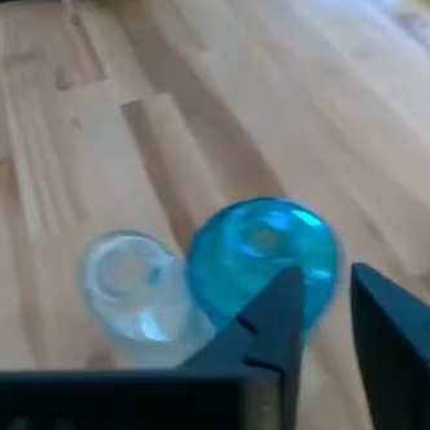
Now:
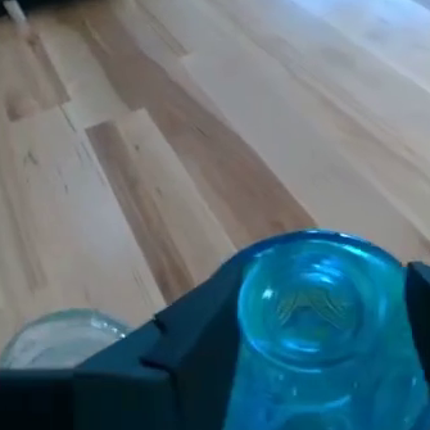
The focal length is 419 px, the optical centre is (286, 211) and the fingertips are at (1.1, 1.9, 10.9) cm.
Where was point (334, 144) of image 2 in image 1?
[314, 141]
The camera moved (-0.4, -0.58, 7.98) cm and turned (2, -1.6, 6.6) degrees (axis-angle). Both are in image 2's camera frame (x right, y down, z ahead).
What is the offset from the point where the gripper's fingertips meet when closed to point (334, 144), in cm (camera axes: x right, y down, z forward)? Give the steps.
Match in image 1: (314, 141)
Lens distortion: small
Corrected for the turn = (314, 141) rotated by (-2, 1.6, -6.6) degrees = (318, 152)
Parallax in x = 318 − 334 = -16 px
Pixels from centre = 318 − 286 = 32 px
Depth = (focal length × move right − pixels from centre × move ahead) / parallax = (419 × (-0.4) − 32 × 7.98) / (-16) = (-167.6 − 255.36) / (-16) = -422.96 / (-16) = 26.4 cm
Right of the camera = (x − centre x) × depth / focal length = (334 − 286) × 26.4 / 419 = 3.0 cm
Down from the camera = (y − centre y) × depth / focal length = (144 − 211) × 26.4 / 419 = -4.2 cm
Offset = (right, down, depth) − fingertips = (3.0, -4.2, 26.4) − (1.1, 1.9, 10.9) = (1.9, -6.1, 15.5) cm
If I closed now, would that point be between the fingertips? no
